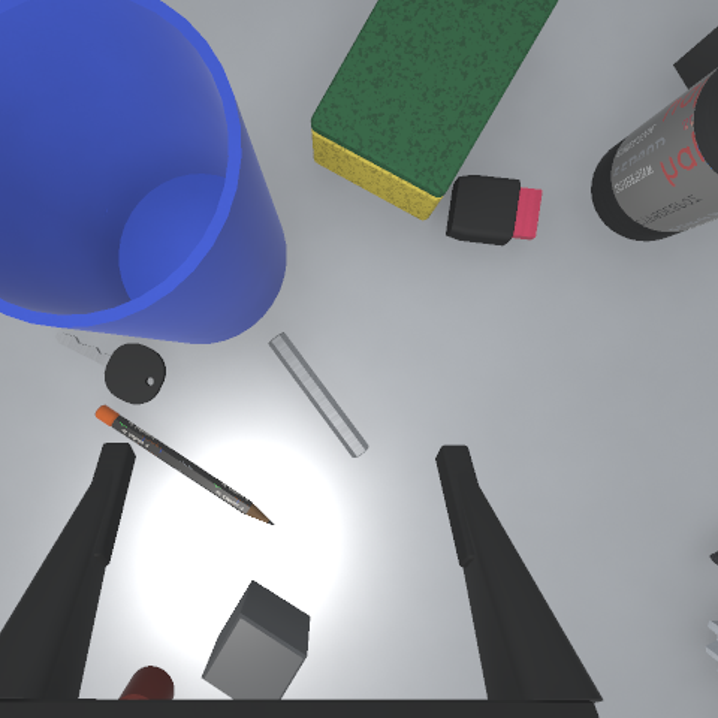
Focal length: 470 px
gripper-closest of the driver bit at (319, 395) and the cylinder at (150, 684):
driver bit
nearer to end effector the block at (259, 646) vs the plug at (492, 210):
block
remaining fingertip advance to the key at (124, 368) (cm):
8
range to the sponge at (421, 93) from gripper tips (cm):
15
